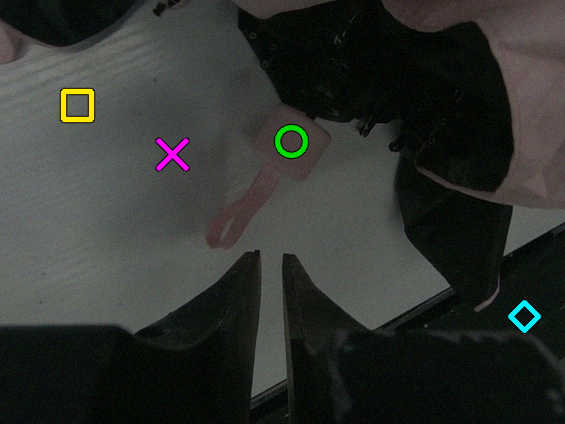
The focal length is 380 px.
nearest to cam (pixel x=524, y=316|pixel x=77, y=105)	pixel x=77, y=105
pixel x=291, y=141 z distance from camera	6.9 inches
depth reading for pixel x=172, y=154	7.7 inches
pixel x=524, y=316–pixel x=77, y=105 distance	14.3 inches
